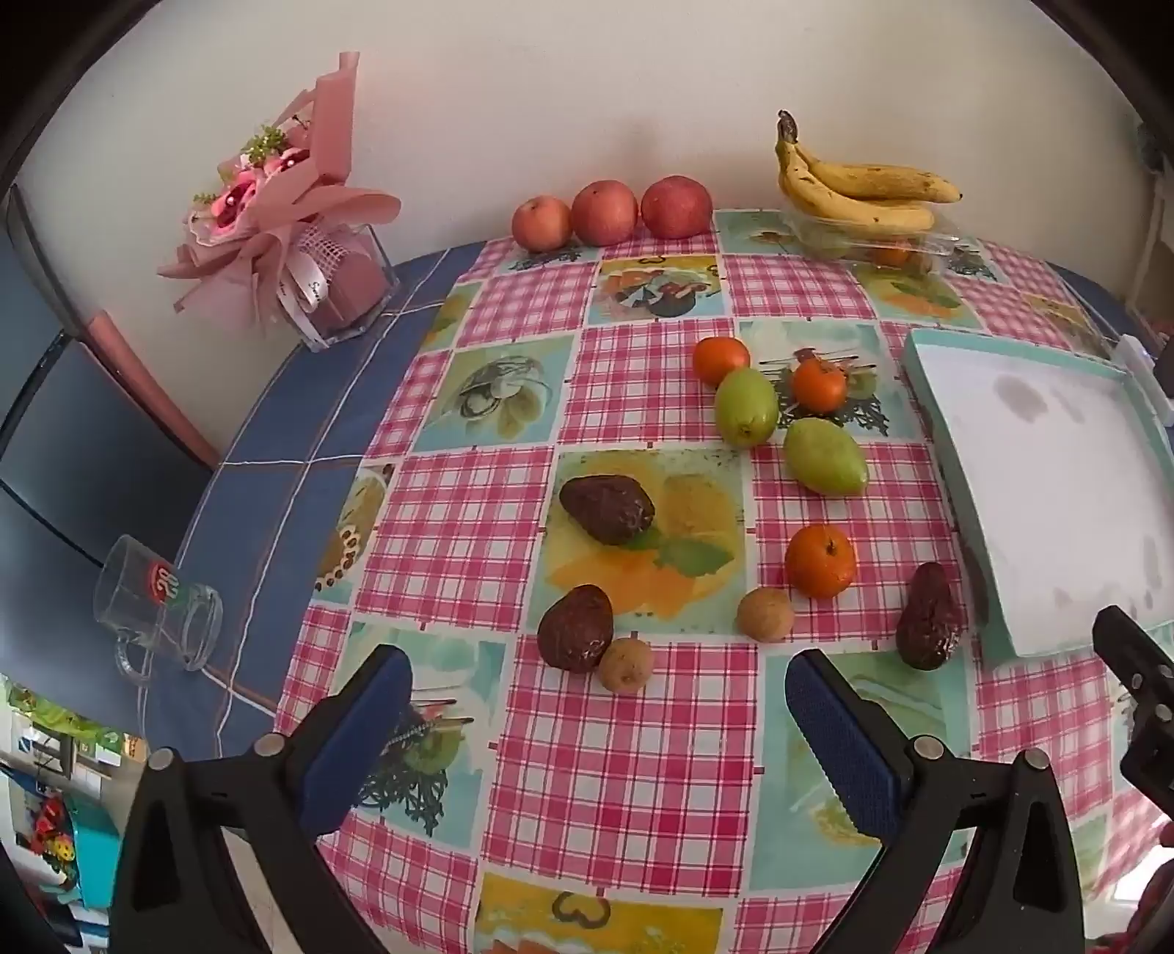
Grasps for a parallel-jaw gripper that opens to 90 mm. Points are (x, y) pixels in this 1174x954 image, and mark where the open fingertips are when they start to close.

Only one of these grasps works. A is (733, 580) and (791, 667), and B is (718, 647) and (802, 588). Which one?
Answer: A

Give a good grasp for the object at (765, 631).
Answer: [[719, 602], [809, 640]]

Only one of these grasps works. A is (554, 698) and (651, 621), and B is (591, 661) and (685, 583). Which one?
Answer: A

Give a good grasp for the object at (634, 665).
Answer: [[542, 691], [643, 613]]

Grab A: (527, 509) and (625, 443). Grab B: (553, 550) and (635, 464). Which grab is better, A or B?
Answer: B

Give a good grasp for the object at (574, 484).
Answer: [[569, 544], [646, 479]]

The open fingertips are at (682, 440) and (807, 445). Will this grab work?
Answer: No

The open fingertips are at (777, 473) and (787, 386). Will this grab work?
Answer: No

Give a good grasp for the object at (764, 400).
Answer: [[684, 419], [804, 423]]

